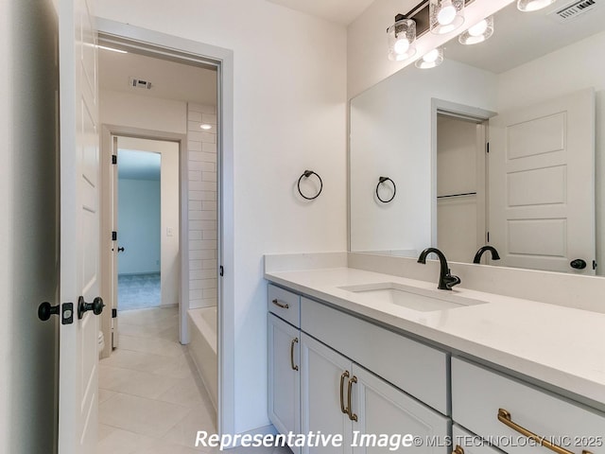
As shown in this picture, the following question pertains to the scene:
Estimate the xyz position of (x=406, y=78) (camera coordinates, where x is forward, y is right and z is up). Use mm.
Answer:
(1704, 563, 797)

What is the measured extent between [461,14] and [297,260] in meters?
1.42

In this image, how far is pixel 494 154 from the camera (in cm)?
127

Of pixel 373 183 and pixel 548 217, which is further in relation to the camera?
pixel 373 183

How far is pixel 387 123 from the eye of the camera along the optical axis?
1.89 meters

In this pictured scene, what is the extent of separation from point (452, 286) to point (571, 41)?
3.02 feet

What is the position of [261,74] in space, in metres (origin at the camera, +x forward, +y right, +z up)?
(1.81, -0.24, 0.87)

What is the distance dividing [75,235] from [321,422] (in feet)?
3.73

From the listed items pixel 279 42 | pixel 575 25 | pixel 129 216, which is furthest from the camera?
pixel 129 216

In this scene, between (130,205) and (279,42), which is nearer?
(279,42)

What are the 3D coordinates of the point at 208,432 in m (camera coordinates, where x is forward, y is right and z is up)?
(1.81, -0.54, -1.18)

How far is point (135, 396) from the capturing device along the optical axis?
219 centimetres

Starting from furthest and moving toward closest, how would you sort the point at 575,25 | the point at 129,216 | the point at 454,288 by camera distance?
the point at 129,216, the point at 454,288, the point at 575,25

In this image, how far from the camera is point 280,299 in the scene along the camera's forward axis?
166 cm

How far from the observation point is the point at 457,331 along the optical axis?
76cm

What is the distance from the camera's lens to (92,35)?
4.08 feet

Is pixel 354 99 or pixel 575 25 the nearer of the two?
pixel 575 25

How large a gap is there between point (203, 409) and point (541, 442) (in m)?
1.97

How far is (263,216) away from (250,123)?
53 cm

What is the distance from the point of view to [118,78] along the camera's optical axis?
8.57 ft

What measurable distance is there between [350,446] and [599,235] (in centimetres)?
107

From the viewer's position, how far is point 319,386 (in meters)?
1.32

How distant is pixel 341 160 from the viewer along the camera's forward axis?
81.5 inches
